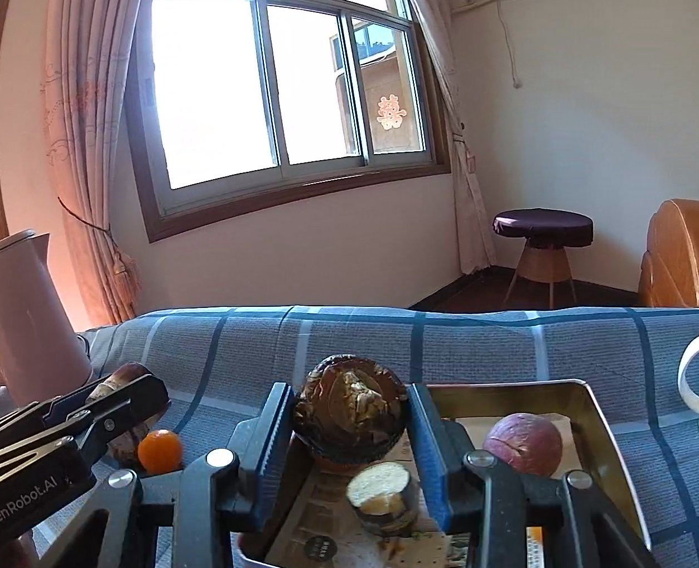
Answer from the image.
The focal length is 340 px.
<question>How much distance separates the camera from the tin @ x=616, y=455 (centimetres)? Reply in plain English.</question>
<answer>The z-distance from the camera to the tin @ x=616, y=455 is 12.7 centimeters.</answer>
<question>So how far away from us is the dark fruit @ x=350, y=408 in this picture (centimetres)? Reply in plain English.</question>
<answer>The dark fruit @ x=350, y=408 appears at a camera distance of 10.3 centimeters.</answer>
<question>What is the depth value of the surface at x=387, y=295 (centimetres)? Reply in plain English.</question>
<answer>The camera sees the surface at x=387, y=295 at a depth of 187.8 centimeters.</answer>
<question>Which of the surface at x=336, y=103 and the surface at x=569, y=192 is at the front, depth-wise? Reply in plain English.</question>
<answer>Of the two, the surface at x=336, y=103 and the surface at x=569, y=192, the one nearest the camera is the surface at x=336, y=103.</answer>
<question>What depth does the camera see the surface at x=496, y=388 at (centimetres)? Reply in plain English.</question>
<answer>From the lens, the surface at x=496, y=388 is about 21.4 centimeters away.</answer>
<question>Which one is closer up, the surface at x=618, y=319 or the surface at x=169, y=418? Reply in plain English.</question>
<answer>When the surface at x=618, y=319 and the surface at x=169, y=418 are compared by distance to the camera, the closer is the surface at x=618, y=319.</answer>
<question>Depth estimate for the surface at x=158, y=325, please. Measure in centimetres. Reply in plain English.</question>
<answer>In this image, the depth of the surface at x=158, y=325 is roughly 37.7 centimeters.</answer>
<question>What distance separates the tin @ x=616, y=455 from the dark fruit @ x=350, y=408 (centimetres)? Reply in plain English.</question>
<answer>A straight line from the tin @ x=616, y=455 to the dark fruit @ x=350, y=408 would be 15.8 centimeters long.</answer>
